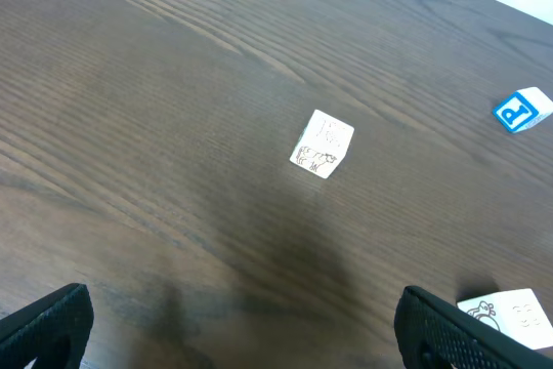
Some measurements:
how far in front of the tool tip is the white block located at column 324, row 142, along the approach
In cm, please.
Around 13.7cm forward.
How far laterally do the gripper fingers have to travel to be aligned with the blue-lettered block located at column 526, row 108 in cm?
Best guess: 26.1cm to the right.
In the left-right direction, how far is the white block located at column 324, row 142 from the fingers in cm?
Close to 5.5cm to the right.
